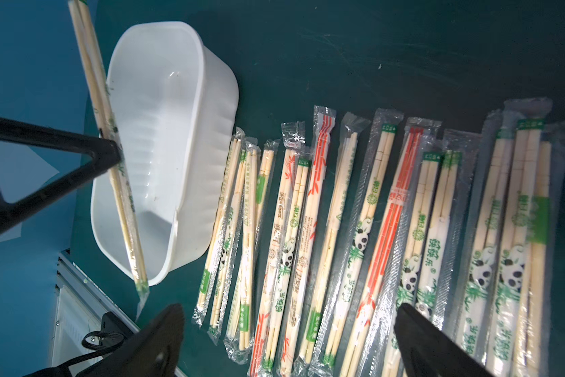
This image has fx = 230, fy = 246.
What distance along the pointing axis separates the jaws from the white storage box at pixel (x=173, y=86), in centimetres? 27.2
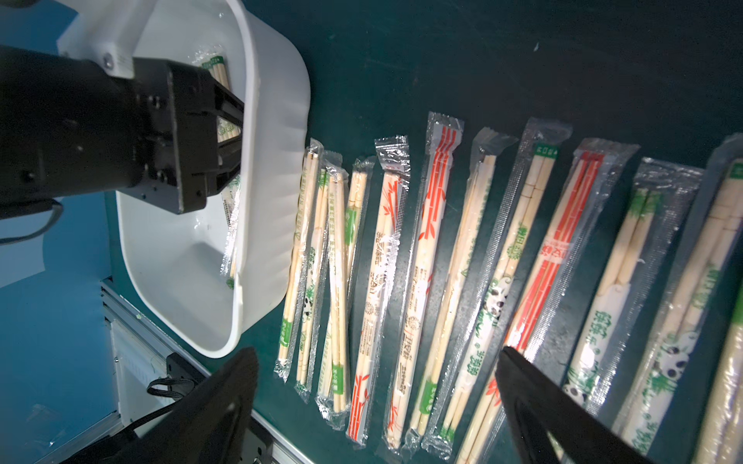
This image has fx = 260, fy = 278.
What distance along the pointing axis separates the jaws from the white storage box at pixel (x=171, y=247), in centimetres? 16.4
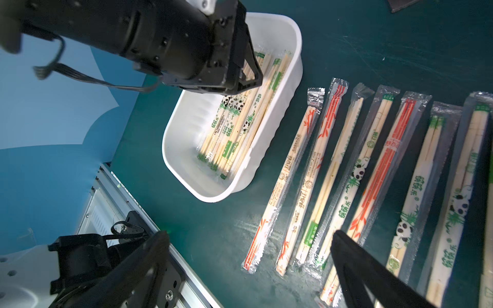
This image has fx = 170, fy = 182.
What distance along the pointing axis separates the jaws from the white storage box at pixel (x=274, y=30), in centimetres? 22.9
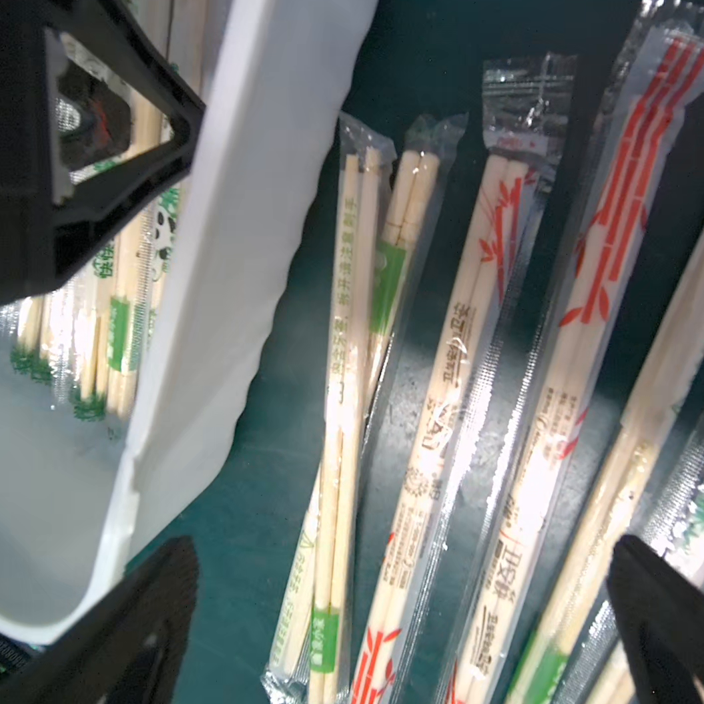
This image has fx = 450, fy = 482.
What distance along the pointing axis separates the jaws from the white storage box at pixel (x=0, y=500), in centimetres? 5.2
